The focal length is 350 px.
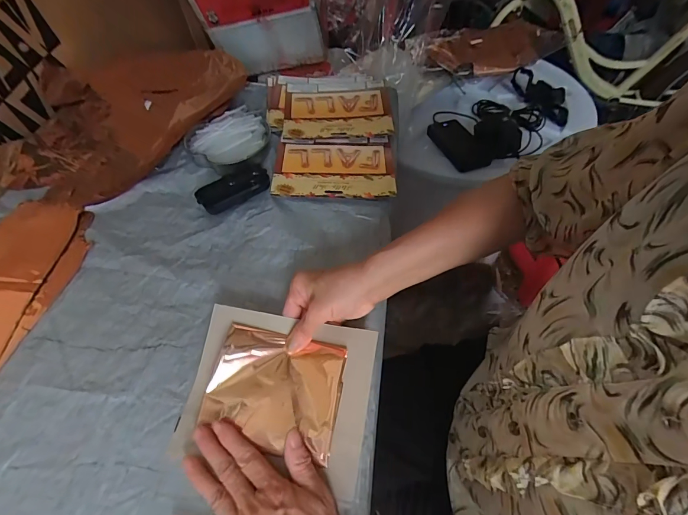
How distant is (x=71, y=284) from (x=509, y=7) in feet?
5.311

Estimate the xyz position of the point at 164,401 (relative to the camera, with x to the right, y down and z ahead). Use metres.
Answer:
(-0.197, 0.158, 0.388)

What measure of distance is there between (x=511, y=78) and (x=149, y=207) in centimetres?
91.8

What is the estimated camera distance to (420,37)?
0.987 metres

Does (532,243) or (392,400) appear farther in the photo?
(392,400)

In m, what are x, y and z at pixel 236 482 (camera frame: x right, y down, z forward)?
(-0.099, 0.208, 0.328)

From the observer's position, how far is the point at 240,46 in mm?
1194

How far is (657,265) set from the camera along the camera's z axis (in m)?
0.216

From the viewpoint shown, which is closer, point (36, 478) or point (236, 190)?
point (36, 478)

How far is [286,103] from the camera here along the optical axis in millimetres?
665

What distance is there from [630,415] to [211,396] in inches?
14.07

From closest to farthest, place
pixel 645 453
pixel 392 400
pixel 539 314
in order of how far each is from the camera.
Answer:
pixel 645 453
pixel 539 314
pixel 392 400

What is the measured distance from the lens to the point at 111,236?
519 mm

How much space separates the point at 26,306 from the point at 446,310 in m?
0.869

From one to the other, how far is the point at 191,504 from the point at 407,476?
0.895 ft

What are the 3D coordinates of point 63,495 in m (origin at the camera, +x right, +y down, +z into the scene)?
(-0.268, 0.228, 0.339)

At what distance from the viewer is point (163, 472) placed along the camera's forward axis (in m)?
0.349

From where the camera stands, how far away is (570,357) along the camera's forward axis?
246 millimetres

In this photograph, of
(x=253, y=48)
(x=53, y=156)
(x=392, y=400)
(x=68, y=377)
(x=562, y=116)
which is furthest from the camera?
(x=253, y=48)

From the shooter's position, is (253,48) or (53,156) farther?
(253,48)

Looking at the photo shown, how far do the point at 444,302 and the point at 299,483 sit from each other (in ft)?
2.385

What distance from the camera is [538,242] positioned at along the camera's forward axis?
1.319 ft

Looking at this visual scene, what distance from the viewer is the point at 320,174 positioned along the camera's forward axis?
1.877 feet
